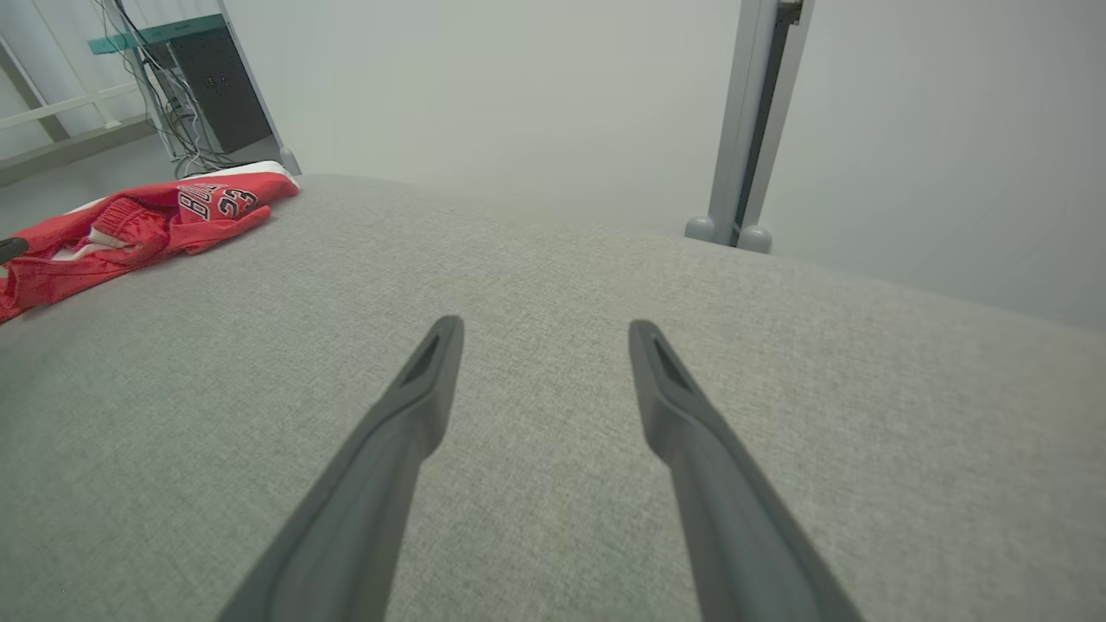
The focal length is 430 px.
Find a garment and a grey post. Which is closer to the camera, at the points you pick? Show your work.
Garment: at (130, 225), depth ≈ 31.3 cm
Grey post: at (748, 122), depth ≈ 48.5 cm
Compare the depths: 31.3 < 48.5
Closer: garment
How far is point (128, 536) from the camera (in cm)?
15.7
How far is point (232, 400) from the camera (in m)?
0.205
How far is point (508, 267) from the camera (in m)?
0.284
